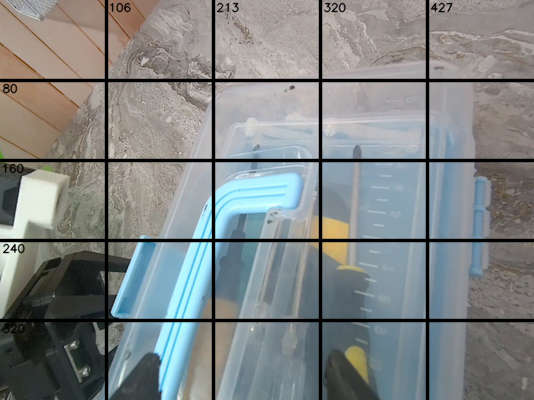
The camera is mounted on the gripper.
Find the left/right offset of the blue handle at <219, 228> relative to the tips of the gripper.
Approximately 0.9 cm to the left.
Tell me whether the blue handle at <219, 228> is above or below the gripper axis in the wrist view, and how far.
Around 1.1 cm up, I think.
